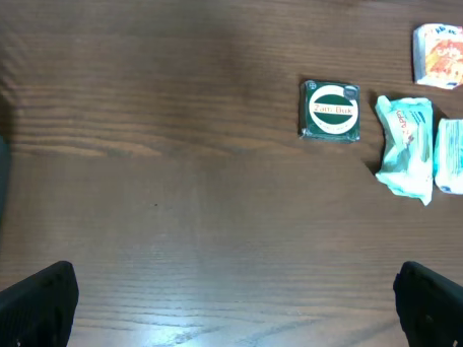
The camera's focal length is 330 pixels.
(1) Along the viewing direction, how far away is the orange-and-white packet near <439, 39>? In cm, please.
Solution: About 39.3 centimeters.
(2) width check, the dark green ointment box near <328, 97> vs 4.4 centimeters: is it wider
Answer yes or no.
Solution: yes
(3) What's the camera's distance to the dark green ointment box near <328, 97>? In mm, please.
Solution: It's roughly 370 millimeters from the lens.
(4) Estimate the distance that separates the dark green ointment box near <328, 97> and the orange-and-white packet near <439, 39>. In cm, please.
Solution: Around 16.2 centimeters, point to point.
